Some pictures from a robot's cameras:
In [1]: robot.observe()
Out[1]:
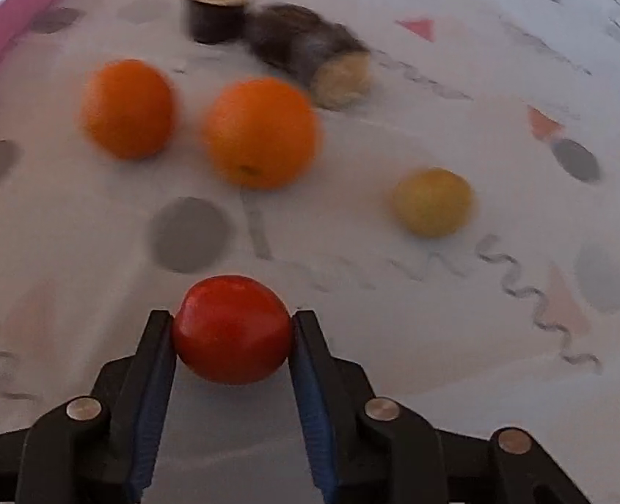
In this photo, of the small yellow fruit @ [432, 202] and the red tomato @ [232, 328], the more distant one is the small yellow fruit.
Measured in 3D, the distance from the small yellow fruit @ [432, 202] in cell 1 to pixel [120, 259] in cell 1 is 10.8 cm.
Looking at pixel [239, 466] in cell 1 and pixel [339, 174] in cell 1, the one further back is pixel [339, 174] in cell 1.
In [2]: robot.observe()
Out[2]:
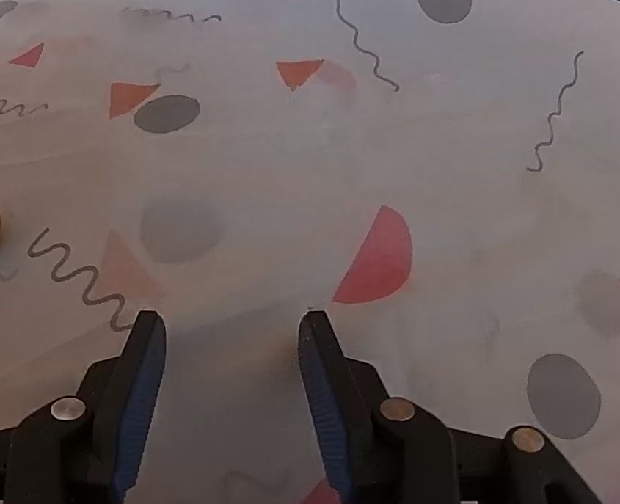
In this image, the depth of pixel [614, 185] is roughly 17.9 cm.
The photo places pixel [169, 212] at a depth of 15.6 cm.
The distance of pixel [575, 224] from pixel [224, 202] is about 14.3 cm.
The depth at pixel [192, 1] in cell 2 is 24.4 cm.
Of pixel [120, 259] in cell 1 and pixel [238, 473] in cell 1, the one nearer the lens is pixel [238, 473] in cell 1.
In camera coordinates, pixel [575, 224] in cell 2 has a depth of 16.5 cm.
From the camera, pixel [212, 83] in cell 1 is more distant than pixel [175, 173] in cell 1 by 2.9 cm.
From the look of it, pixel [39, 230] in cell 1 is 14.6 cm from the camera.
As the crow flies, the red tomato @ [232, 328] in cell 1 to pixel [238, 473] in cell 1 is 4.4 cm.
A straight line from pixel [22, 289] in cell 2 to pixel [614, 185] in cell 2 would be 25.3 cm long.
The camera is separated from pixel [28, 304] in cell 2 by 13.0 cm.
